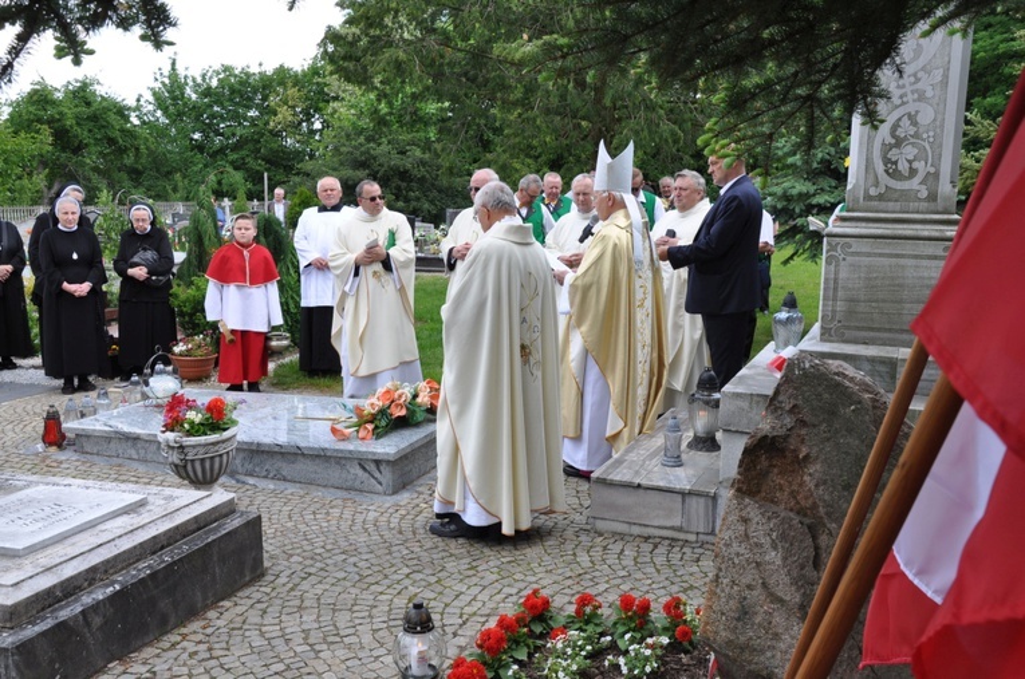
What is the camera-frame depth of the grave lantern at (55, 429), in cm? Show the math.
Opposite edges: (54, 404), (49, 448)
Real span parallel to the image plane: about 35.3 cm
Span in pixels = sqrt((54 - 49)^2 + (448 - 404)^2) = 44 px
Focal length: about 980 px
Depth = focal length * real span / span in pixels = 980 * 35.3 / 44 = 786.2 cm
